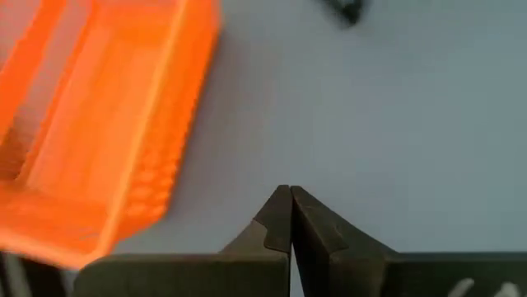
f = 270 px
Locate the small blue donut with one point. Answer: not in the image
